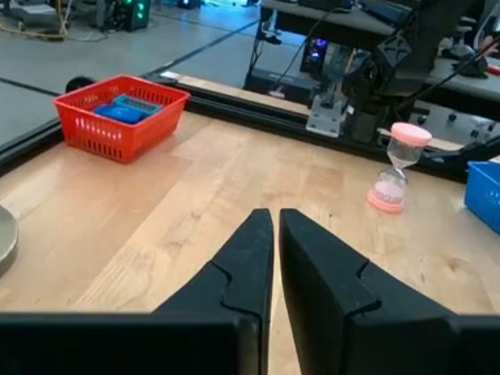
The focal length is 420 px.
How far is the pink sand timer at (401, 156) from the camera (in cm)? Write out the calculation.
Physical size ≈ 10.6 cm
Edge pixels: (380, 210), (414, 125)
Size in the image = √((414 - 380)² + (210 - 125)²) = 92 px
Distance = focal length × physical size / size in the image = 420 × 10.6 / 92 = 48.4 cm
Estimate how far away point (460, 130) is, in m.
0.93
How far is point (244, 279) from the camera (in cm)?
6.7
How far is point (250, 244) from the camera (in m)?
0.08
